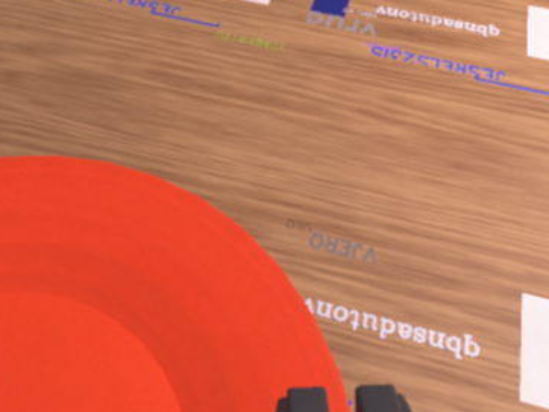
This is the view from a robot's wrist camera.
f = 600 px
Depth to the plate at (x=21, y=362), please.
About 218 mm
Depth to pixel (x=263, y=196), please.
About 258 mm
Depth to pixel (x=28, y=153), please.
About 267 mm
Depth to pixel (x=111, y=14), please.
About 314 mm
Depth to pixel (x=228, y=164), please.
About 266 mm
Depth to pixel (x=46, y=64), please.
About 295 mm
